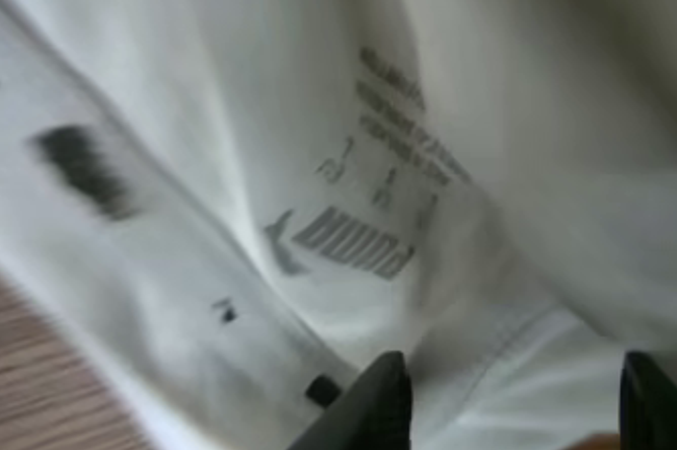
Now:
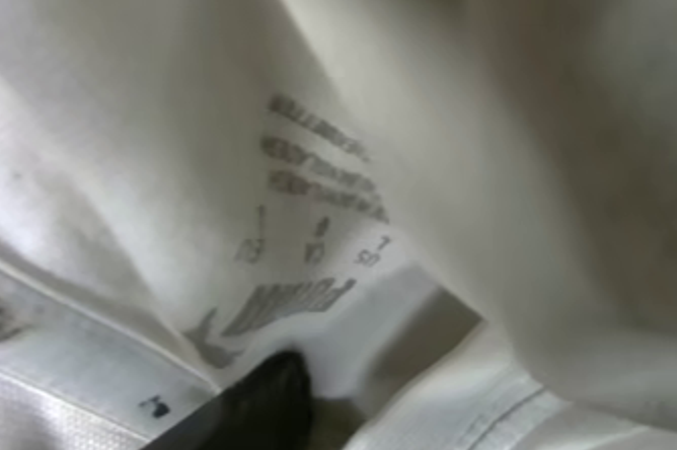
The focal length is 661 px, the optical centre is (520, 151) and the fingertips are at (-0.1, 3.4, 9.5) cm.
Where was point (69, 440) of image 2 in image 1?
[156, 328]
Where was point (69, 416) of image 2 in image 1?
[159, 303]
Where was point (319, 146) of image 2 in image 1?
[391, 96]
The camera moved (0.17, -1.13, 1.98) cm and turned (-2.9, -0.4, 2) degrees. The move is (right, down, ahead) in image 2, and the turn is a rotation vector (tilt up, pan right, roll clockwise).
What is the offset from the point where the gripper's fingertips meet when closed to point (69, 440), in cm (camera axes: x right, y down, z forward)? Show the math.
Match in image 1: (156, 328)
Lens distortion: small
Corrected for the turn = (156, 328) rotated by (2.9, 0.4, -2) degrees = (172, 304)
Disparity in y = 304 - 440 = -136 px
Pixels from centre = 304 - 151 = 153 px
Depth = (focal length · move down - pixels from centre · move ahead) / disparity = (661 · (-1.13) - 153 · 1.98) / (-136) = (-746.93 - 302.94) / (-136) = -1049.87 / (-136) = 7.7 cm
Right of the camera = (x - centre x) · depth / focal length = (69 - 520) · 7.7 / 661 = -5.3 cm
Down from the camera = (y - centre y) · depth / focal length = (440 - 151) · 7.7 / 661 = 3.4 cm
From the fingertips = (right, down, depth) - fingertips = (-5.3, 3.4, 7.7) - (-0.1, 3.4, 9.5) = (-5.2, 0.0, -1.8) cm
Between the fingers? no
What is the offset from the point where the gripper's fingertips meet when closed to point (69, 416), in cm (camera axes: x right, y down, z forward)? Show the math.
Match in image 1: (159, 303)
Lens distortion: small
Corrected for the turn = (159, 303) rotated by (2.9, 0.4, -2) degrees = (174, 280)
Disparity in y = 280 - 416 = -136 px
Pixels from centre = 280 - 151 = 129 px
Depth = (focal length · move down - pixels from centre · move ahead) / disparity = (661 · (-1.13) - 129 · 1.98) / (-136) = (-746.93 - 255.42) / (-136) = -1002.35 / (-136) = 7.4 cm
Right of the camera = (x - centre x) · depth / focal length = (69 - 520) · 7.4 / 661 = -5.0 cm
Down from the camera = (y - centre y) · depth / focal length = (416 - 151) · 7.4 / 661 = 3.0 cm
From the fingertips = (right, down, depth) - fingertips = (-5.0, 3.0, 7.4) - (-0.1, 3.4, 9.5) = (-4.9, -0.4, -2.1) cm
Between the fingers? maybe
